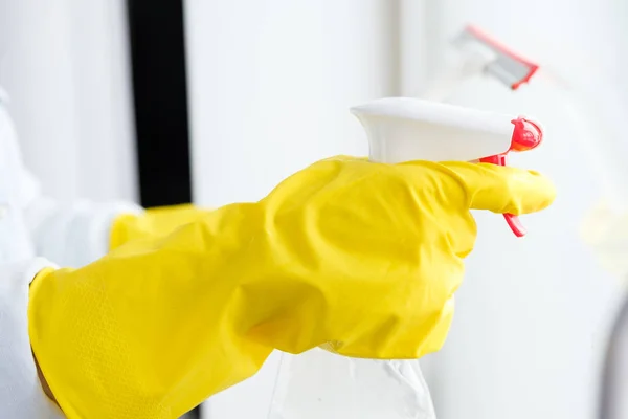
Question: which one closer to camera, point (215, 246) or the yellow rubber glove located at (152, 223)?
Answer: The nearer one is point (215, 246).

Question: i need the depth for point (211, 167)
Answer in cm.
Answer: Approximately 97.7 cm.

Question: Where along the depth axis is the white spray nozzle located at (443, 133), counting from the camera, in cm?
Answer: Somewhere near 47.7 cm.

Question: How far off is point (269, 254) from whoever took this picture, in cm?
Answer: The camera is 45.7 cm from point (269, 254).

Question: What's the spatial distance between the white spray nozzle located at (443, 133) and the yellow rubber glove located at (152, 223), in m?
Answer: Around 0.294 m.

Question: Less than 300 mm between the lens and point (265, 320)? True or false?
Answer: False

